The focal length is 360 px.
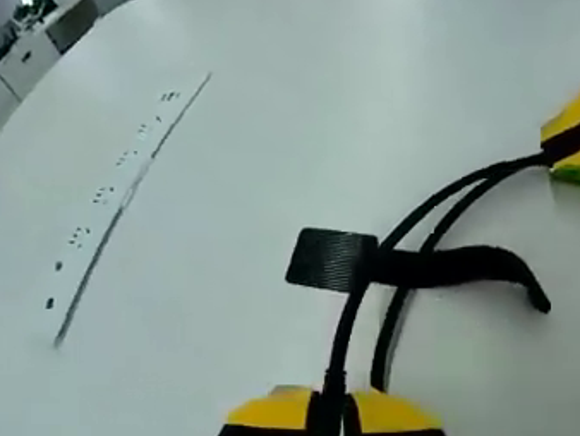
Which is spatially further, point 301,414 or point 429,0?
point 429,0

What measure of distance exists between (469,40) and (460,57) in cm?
3.3

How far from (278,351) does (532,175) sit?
179 mm

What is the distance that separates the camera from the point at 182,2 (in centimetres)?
57.8

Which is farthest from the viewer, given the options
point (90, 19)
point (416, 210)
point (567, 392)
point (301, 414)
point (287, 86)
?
point (90, 19)

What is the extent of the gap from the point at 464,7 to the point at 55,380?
0.505m

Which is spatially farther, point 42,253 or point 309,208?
point 42,253

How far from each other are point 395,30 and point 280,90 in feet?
0.433

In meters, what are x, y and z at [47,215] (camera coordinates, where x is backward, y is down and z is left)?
(-0.318, -0.002, 0.256)

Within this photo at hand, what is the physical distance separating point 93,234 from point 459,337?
0.274 metres

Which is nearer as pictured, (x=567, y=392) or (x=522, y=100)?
(x=567, y=392)

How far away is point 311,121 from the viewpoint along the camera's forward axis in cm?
26.4

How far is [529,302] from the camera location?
0.147 m

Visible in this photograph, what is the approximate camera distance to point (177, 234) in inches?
9.56

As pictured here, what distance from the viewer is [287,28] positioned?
0.369 meters

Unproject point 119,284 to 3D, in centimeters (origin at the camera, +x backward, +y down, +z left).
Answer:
(-23.6, 4.6, 12.3)

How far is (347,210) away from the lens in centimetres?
21.1

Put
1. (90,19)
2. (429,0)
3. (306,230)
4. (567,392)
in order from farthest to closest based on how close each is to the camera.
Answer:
(90,19), (429,0), (306,230), (567,392)

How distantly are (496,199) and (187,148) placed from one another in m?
0.237

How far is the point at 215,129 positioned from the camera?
0.295 metres

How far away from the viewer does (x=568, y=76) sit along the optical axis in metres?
0.215

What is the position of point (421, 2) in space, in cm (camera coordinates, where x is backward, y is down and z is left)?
(-33.2, -24.1, -14.0)

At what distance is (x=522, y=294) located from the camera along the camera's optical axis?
0.151m
